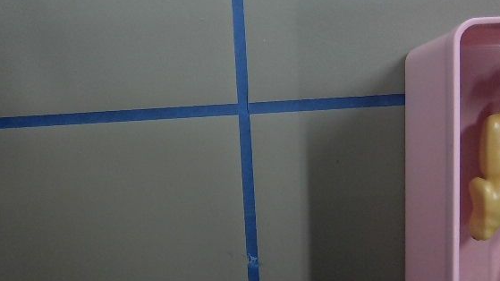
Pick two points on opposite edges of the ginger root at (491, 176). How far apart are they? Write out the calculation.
True size ≈ 10.0 cm
Edges: (491, 114), (491, 235)
Size in pixels = 235 - 114 = 121 px
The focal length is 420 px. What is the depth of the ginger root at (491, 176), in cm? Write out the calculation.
Distance = focal length * true size / size in pixels = 420 * 10.0 / 121 = 34.7 cm
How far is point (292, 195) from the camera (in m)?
0.386
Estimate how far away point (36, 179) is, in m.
0.400
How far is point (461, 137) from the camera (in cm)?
37.1
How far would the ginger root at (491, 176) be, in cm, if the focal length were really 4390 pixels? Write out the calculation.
Distance = focal length * true size / size in pixels = 4390 * 10.0 / 121 = 362.8 cm
